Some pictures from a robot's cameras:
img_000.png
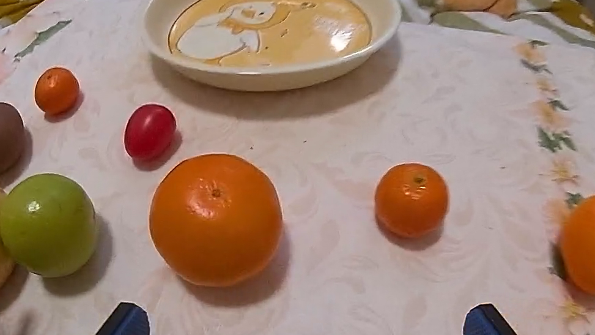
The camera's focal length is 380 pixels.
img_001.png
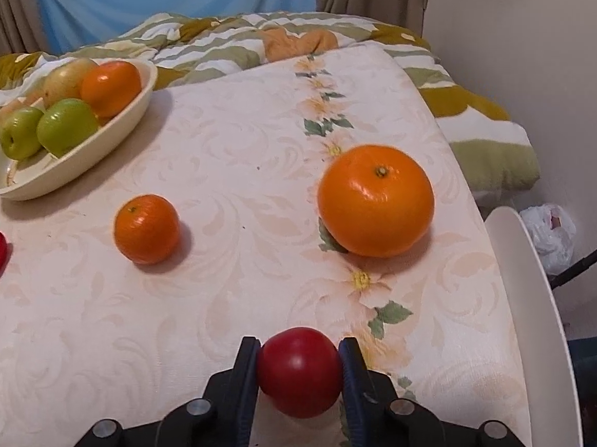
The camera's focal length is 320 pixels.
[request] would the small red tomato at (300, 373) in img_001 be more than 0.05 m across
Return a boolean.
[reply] False
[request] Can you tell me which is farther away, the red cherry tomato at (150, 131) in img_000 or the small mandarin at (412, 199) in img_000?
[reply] The red cherry tomato sits farther back.
